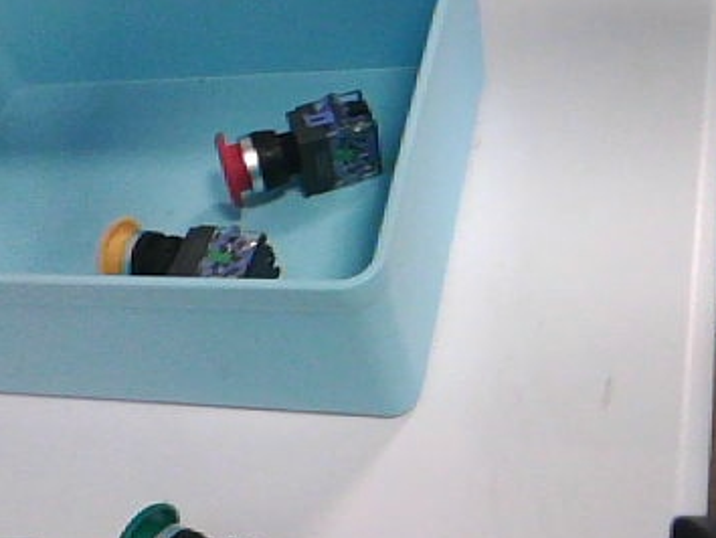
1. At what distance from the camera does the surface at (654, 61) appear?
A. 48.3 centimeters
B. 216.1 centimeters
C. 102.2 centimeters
A.
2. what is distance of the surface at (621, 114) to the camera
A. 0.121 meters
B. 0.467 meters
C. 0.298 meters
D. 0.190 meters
B.
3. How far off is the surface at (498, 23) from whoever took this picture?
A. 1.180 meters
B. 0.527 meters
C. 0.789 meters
B.
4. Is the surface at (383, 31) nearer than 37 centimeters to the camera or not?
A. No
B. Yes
A.
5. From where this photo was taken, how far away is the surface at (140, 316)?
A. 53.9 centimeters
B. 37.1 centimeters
B.
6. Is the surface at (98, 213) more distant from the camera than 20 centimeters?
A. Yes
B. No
A.
